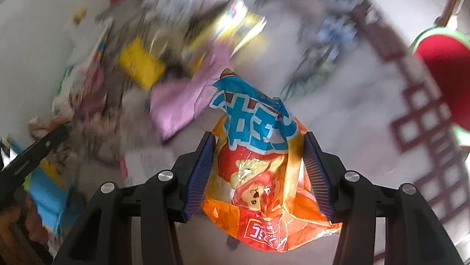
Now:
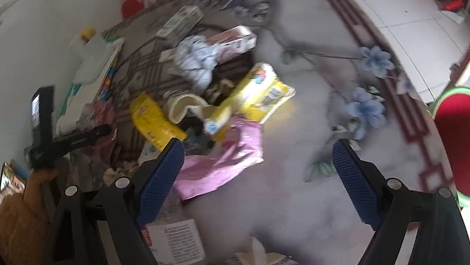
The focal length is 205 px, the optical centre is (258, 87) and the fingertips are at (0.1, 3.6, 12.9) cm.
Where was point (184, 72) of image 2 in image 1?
[165, 18]
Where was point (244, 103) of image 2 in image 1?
[219, 34]
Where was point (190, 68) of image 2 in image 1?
[170, 14]
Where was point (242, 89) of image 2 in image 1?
[217, 23]
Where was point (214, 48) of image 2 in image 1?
out of view
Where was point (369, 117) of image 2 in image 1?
[341, 41]
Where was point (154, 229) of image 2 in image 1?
[130, 155]
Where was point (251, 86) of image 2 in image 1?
[225, 19]
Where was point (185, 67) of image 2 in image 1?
[165, 14]
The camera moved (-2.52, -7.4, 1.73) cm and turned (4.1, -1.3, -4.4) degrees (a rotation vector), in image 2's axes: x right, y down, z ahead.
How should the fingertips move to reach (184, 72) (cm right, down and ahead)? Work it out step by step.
Same point in image 1: (165, 18)
Lens distortion: too large to triangulate
Depth ≈ 26.7 cm
Right of the camera ≈ -10.0 cm
Down from the camera ≈ -2.0 cm
Offset = (right, down, depth) - fingertips = (-10.0, -2.0, 26.7) - (0.1, 3.6, 12.9) = (-10.1, -5.6, 13.8) cm
Between the fingers? no
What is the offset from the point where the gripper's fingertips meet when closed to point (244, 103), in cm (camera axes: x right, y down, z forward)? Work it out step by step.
Same point in image 1: (219, 34)
Lens distortion: small
With the camera's turn undone = (219, 34) rotated by (-4.1, 1.3, 4.4) degrees = (228, 47)
Parallax in y = 47 - 103 = -56 px
Pixels from centre = 47 - 87 = -40 px
Depth = (focal length × move down - pixels from centre × move ahead) / parallax = (205 × (-7.4) - (-40) × 1.73) / (-56) = (-1517 - (-69.2)) / (-56) = -1447.8 / (-56) = 25.9 cm
Right of the camera = (x - centre x) × depth / focal length = (244 - 258) × 25.9 / 205 = -1.8 cm
Down from the camera = (y - centre y) × depth / focal length = (103 - 87) × 25.9 / 205 = 2.0 cm
Offset = (right, down, depth) - fingertips = (-1.8, 2.0, 25.9) - (0.1, 3.6, 12.9) = (-1.9, -1.6, 13.0) cm
Between the fingers? no
